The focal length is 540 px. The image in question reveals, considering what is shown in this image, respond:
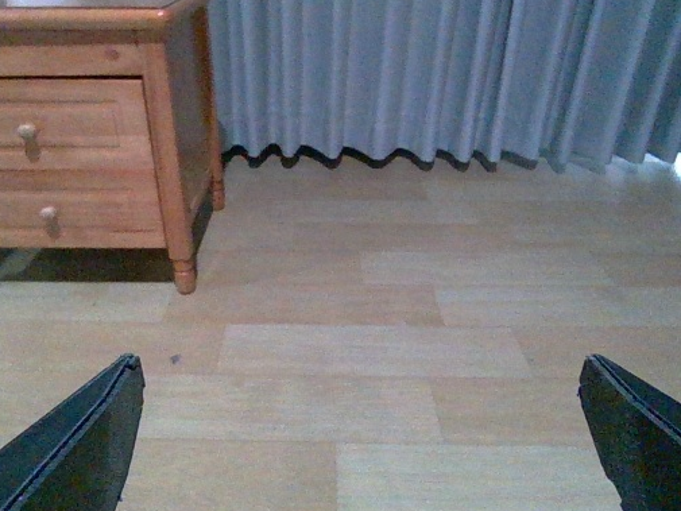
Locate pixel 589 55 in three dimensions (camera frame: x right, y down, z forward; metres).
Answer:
(0.632, -0.507, 1.384)

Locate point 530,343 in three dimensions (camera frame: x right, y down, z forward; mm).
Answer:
(325, 150, 936)

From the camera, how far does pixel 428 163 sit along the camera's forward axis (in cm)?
160.5

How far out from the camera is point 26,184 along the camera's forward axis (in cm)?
88.5

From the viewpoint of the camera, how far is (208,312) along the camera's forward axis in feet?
3.25

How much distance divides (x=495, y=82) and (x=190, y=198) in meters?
0.90

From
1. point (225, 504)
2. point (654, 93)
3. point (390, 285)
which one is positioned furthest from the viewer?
point (654, 93)

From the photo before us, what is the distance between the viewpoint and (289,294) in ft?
3.43

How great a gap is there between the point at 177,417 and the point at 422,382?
376 mm

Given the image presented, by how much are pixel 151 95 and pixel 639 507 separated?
86.4cm

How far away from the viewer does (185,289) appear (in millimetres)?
1031

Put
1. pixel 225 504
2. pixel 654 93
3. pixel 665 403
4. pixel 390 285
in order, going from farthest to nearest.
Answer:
pixel 654 93
pixel 390 285
pixel 225 504
pixel 665 403

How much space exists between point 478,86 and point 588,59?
10.86 inches

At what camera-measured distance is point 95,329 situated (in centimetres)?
93.1

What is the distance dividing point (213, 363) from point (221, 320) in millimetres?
112

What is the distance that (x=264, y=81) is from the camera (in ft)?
4.67

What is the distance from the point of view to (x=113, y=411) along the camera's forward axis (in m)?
0.09

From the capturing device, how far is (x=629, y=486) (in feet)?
0.29

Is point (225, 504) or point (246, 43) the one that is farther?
point (246, 43)

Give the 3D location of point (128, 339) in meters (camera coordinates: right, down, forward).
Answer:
(-0.367, 0.145, 0.913)

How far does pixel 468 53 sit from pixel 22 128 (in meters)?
1.08

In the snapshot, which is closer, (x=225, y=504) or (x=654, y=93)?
(x=225, y=504)
